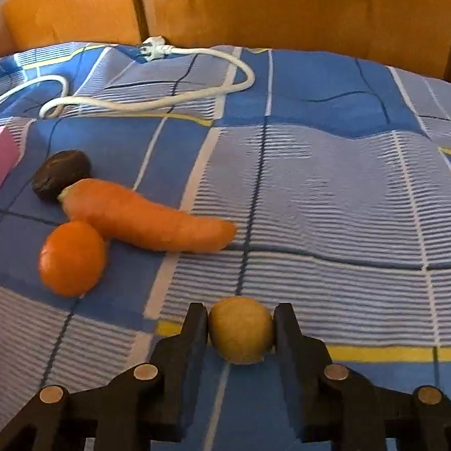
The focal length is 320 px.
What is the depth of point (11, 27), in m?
0.31
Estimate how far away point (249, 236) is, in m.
0.16
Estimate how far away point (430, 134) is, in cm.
21.2
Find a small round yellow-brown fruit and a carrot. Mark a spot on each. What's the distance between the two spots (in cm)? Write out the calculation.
Small round yellow-brown fruit: pixel (242, 334), depth: about 10.8 cm
Carrot: pixel (117, 211), depth: about 14.9 cm
Offset across the image: about 7.7 cm
Depth offset = 14.9 - 10.8 = 4.1 cm
Straight-line distance = sqrt(offset across the image^2 + depth offset^2) = sqrt(7.7^2 + 4.1^2) = 8.7 cm
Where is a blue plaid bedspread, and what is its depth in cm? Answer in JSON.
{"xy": [449, 239], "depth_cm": 14.6}
